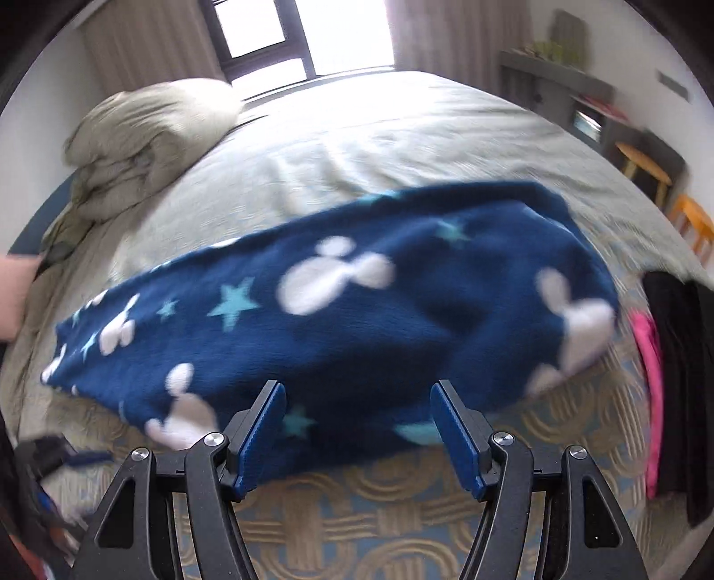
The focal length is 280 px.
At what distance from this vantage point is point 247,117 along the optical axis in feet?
2.757

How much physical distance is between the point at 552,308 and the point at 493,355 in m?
0.053

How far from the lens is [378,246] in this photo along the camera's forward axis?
211 mm

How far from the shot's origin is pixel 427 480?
137 millimetres

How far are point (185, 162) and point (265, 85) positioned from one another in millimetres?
1704

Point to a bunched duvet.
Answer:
(147,133)

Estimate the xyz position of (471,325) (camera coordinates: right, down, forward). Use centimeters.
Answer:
(7.0, 0.8, 16.3)

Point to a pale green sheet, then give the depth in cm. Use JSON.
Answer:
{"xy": [378, 133], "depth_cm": 43.6}

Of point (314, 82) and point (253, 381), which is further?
point (314, 82)

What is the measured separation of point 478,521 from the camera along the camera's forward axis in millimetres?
113

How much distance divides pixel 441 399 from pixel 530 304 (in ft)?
0.339

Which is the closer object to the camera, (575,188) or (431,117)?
(575,188)

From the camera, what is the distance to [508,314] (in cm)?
15.6

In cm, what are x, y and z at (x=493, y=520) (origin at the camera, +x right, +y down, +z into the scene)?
(3.0, 4.7, 4.3)

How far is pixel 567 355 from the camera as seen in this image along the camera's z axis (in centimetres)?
13.7

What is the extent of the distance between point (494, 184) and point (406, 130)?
0.306 metres

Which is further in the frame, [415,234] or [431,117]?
[431,117]

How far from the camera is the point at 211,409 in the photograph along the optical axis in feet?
0.524

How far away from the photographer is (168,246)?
14.58 inches
